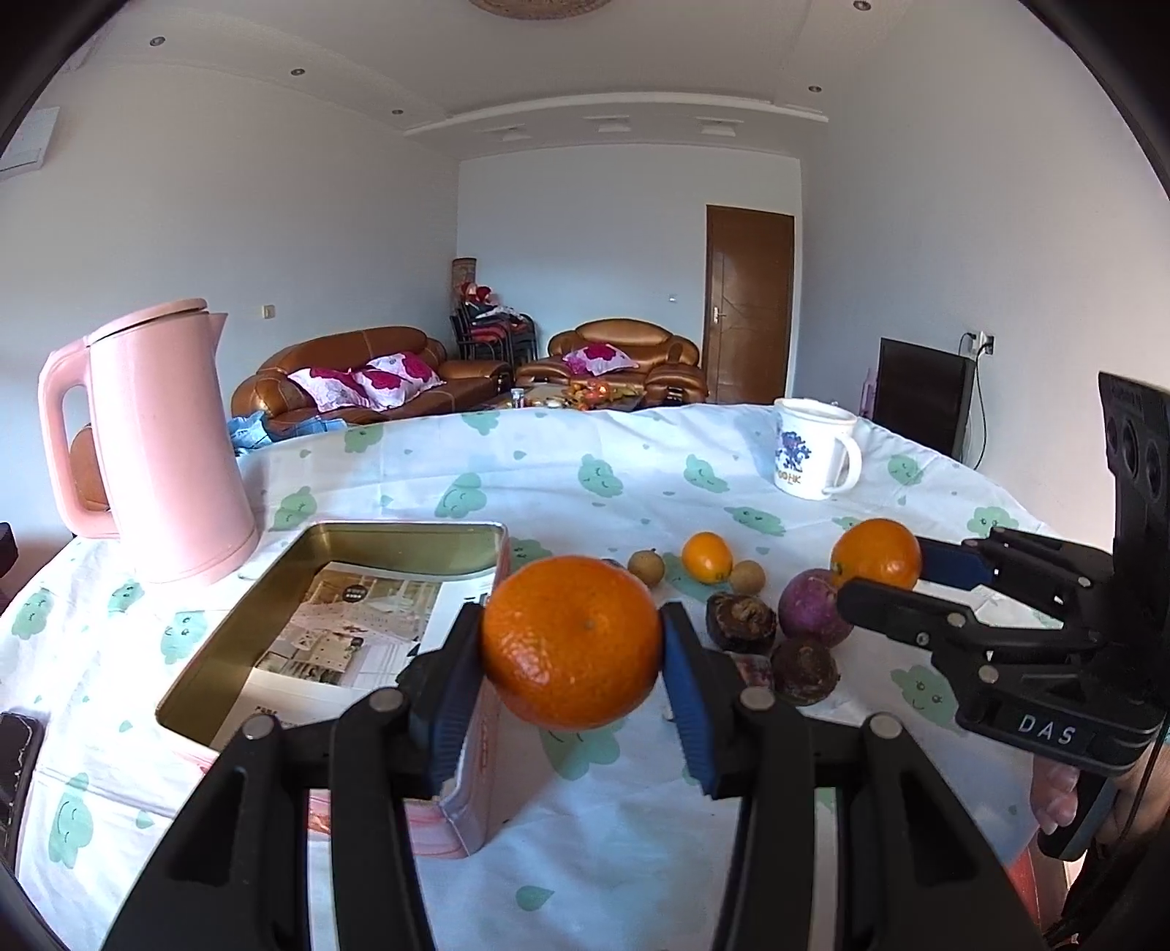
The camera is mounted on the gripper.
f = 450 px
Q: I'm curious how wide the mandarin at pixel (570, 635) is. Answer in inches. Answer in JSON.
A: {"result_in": 1.7}
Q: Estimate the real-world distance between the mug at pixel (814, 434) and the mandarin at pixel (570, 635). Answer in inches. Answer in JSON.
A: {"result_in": 16.4}
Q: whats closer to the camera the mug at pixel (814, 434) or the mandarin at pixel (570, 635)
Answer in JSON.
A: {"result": "mandarin"}
